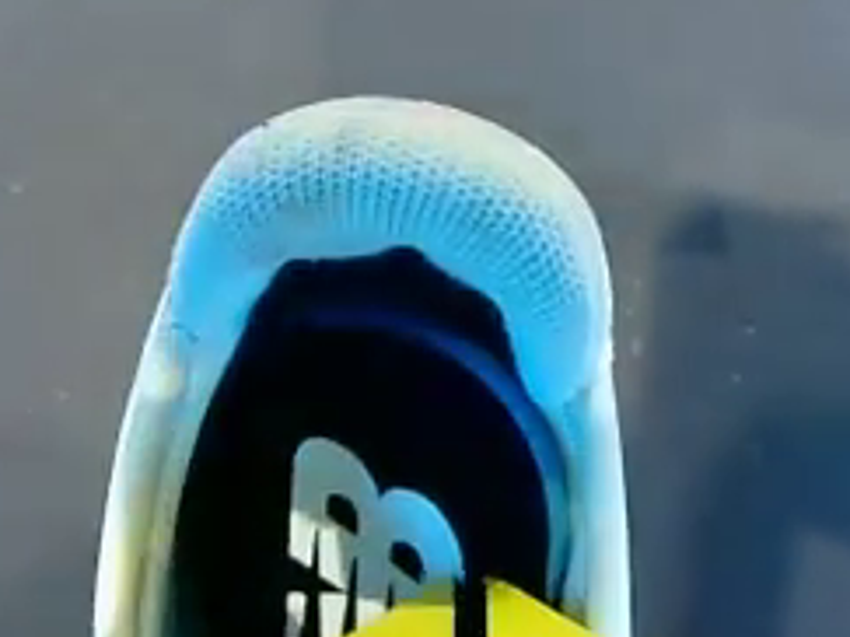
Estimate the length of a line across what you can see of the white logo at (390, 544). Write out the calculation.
True span ≈ 2.6 cm
Endpoints: (288, 541), (459, 547)
Span in pixels = √((459 - 288)² + (547 - 541)²) = 171 px
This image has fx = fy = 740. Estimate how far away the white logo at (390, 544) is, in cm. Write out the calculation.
Depth = focal length · true span / span in pixels = 740 · 2.6 / 171 = 11.3 cm
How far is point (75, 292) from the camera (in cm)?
16.5
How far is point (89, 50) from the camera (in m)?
0.173
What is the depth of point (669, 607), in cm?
18.5
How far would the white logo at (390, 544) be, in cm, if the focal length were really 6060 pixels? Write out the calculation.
Depth = focal length · true span / span in pixels = 6060 · 2.6 / 171 = 92.1 cm
